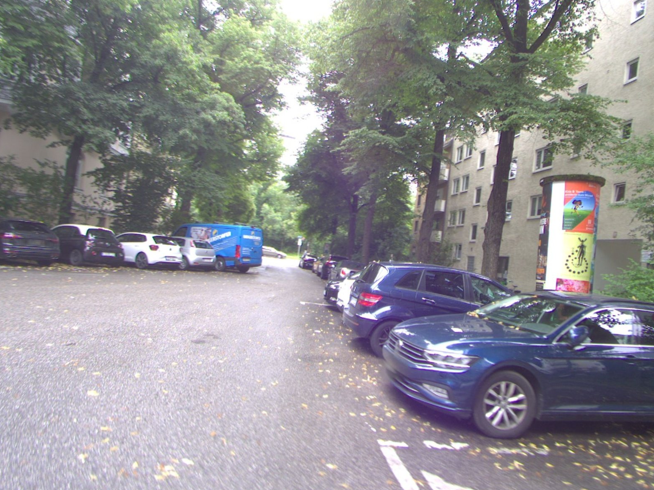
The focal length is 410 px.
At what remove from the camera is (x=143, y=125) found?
16773 mm

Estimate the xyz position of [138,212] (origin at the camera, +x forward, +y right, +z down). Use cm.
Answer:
(2143, -938, -153)

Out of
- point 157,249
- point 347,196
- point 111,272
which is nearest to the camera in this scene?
point 111,272

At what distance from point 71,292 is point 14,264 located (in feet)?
20.0

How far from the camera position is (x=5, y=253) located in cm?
1251

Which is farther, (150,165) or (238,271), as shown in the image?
(238,271)

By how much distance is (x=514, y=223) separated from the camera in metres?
26.2

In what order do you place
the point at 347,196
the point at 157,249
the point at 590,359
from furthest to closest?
the point at 347,196 > the point at 157,249 > the point at 590,359

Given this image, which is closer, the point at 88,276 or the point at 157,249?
the point at 88,276

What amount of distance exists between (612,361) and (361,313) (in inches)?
139

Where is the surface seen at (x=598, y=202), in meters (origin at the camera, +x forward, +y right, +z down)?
(9.91, 6.80, -1.02)

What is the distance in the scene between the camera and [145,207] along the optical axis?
2151 centimetres

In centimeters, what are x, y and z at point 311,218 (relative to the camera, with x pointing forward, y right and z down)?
(4716, -164, -286)

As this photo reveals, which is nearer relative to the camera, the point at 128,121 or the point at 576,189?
the point at 576,189

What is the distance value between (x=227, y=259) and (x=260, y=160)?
71.9 feet

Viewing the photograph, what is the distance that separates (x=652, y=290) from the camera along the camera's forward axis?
21.3ft

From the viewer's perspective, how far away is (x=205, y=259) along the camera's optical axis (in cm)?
1925

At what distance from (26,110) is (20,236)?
26.4 feet

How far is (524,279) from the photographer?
79.8ft

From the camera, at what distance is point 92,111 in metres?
15.6

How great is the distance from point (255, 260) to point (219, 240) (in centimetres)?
199

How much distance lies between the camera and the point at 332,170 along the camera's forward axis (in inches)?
1362

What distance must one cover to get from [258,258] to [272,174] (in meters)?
21.0
